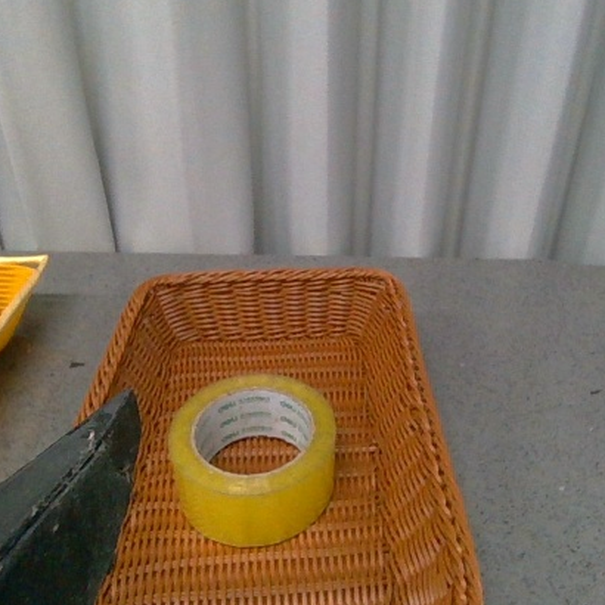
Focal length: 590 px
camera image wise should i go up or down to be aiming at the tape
Judging by the wrist camera, the tool tip reaches alignment with the tape by moving down.
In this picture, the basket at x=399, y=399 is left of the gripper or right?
The basket is positioned to the gripper's right.
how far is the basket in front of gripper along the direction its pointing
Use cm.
Along the gripper's pointing direction, the basket lies ahead of the fingertips by 25.0 cm.
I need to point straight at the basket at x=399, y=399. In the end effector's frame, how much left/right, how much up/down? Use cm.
The sideways and vertical offset from the gripper's axis to the basket at x=399, y=399 is 4.7 cm to the right and 22.5 cm down.
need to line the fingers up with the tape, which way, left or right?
In the photo, the tape is found to the left of the gripper.
